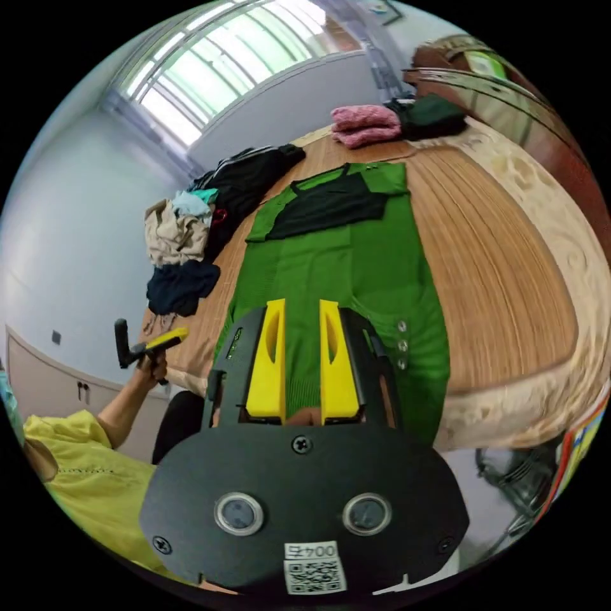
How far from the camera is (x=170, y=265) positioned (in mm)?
672

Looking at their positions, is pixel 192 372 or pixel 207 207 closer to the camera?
pixel 192 372

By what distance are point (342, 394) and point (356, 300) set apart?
24.8cm

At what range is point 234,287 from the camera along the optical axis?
510 mm

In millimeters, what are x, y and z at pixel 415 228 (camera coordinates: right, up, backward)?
(217, 159, -288)

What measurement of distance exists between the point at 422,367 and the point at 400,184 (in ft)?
1.334

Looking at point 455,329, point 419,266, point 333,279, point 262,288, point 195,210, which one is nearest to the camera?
point 455,329

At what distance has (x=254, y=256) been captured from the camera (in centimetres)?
50.9

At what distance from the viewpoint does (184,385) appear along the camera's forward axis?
1.636 ft

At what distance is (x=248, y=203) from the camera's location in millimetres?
642

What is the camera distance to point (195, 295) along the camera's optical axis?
60.5cm

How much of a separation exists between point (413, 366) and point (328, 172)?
2.055 ft

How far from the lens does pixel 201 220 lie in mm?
590

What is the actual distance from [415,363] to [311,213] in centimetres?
42.9

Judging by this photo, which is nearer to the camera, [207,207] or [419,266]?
[419,266]

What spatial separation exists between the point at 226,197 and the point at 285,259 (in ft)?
1.621

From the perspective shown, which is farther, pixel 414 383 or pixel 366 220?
pixel 366 220

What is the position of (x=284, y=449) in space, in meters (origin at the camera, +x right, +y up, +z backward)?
(-0.006, -0.041, -0.043)

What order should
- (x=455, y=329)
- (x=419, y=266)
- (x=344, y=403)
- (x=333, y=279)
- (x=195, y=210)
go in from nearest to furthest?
(x=344, y=403)
(x=455, y=329)
(x=419, y=266)
(x=333, y=279)
(x=195, y=210)

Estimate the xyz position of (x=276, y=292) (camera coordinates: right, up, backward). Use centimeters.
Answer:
(-6.7, 4.0, -40.3)

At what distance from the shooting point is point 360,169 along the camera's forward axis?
0.431 meters

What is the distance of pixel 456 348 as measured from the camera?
0.190 meters

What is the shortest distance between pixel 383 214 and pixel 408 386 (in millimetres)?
345
